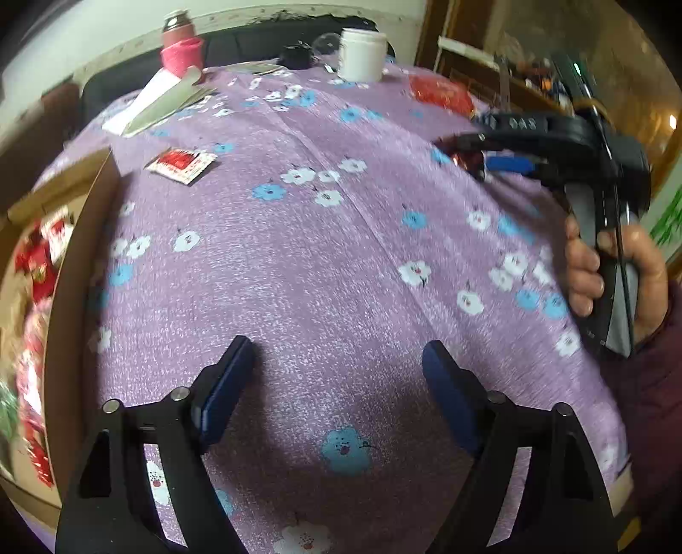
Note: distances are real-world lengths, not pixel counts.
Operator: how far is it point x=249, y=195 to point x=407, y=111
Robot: 27.0 cm
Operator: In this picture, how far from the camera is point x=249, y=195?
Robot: 18.0 cm
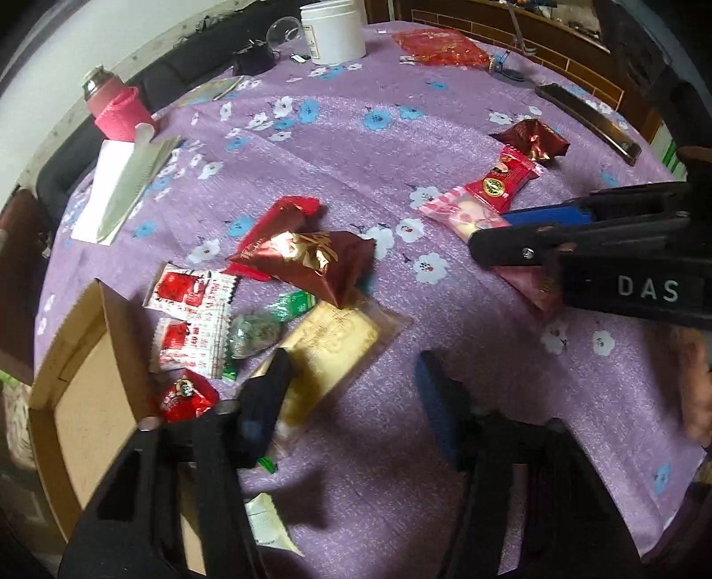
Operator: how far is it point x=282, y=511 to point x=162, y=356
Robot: 10.9 cm
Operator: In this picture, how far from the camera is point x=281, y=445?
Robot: 11.5 cm
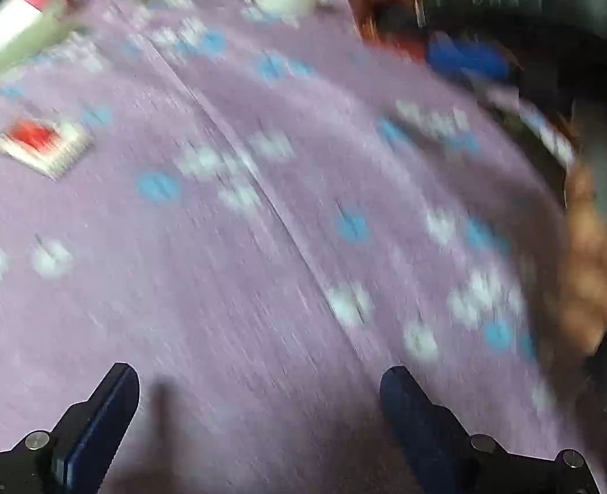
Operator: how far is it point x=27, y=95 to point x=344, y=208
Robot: 27.5 cm
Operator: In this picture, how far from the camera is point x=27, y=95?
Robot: 21.3 cm
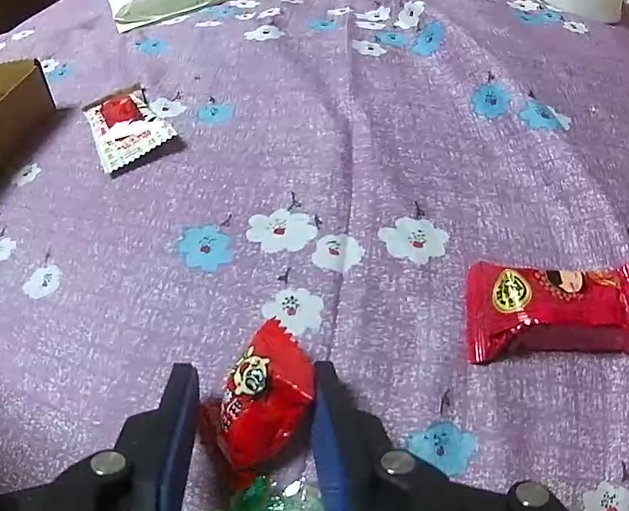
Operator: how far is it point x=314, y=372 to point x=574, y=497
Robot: 8.6 cm
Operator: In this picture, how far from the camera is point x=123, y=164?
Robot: 19.8 cm
